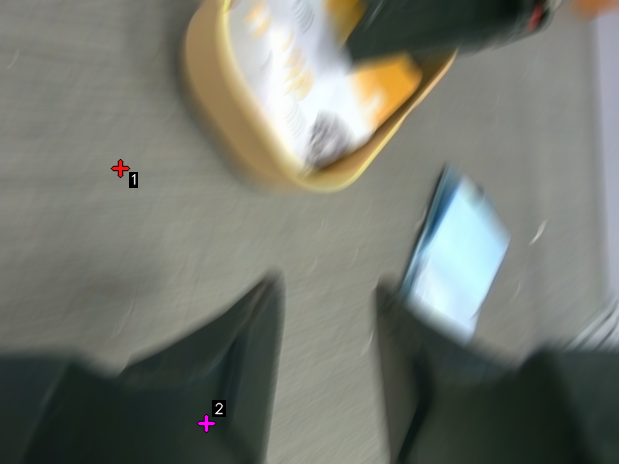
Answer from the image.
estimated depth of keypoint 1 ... 179mm
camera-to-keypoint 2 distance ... 61mm
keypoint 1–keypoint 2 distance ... 144mm
